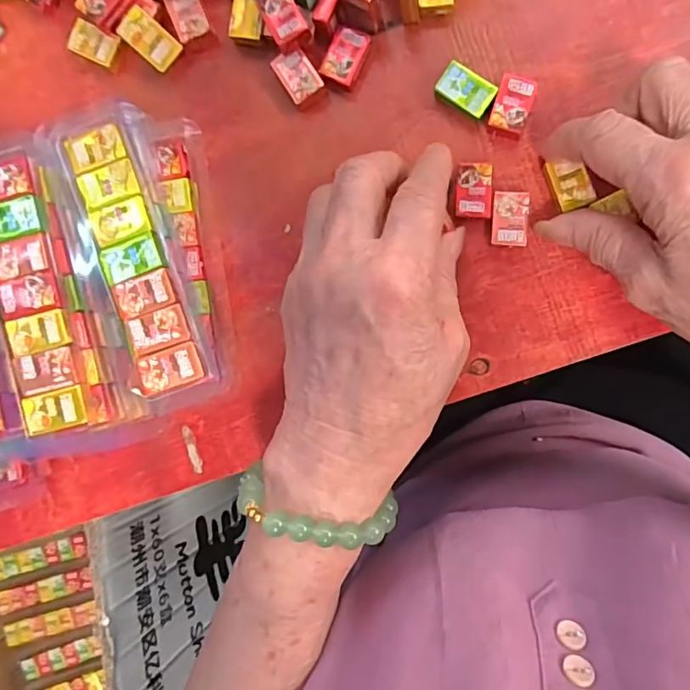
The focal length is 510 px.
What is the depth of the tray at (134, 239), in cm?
23.5
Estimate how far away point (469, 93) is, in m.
0.233
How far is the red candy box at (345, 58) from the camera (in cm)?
24.4
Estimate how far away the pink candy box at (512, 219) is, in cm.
23.7
